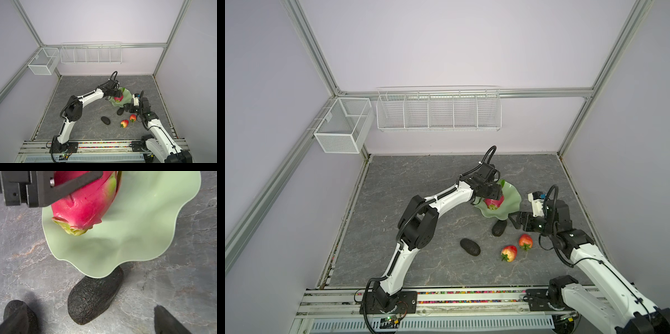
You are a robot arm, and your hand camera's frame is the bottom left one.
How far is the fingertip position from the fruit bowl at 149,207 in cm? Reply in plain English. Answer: My estimate: 17.9 centimetres.
